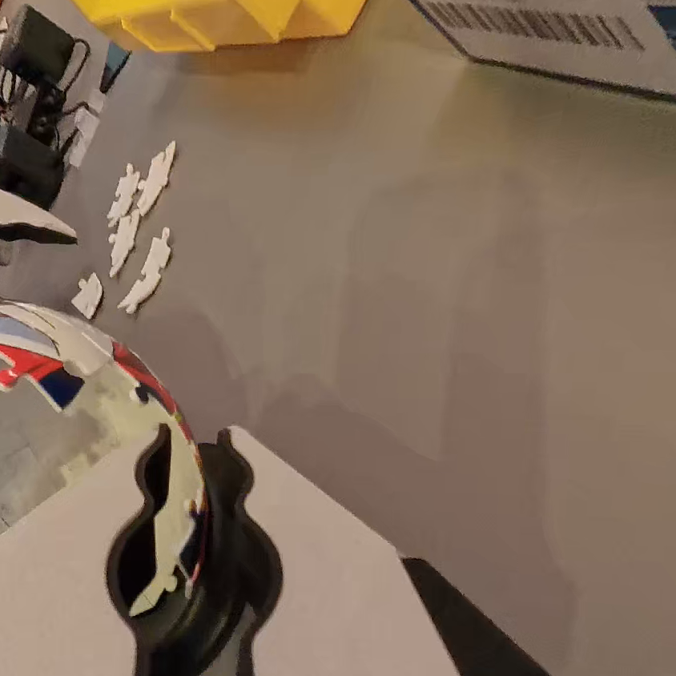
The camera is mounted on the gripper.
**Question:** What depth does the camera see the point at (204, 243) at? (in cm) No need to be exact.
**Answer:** about 31cm

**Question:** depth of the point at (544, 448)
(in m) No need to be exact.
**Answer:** about 0.15m

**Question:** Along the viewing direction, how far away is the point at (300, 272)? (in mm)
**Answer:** about 244mm

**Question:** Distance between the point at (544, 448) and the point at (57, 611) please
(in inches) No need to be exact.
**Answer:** about 4in

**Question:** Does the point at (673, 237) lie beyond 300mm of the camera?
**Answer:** no

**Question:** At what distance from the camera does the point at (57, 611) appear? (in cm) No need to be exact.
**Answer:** about 7cm

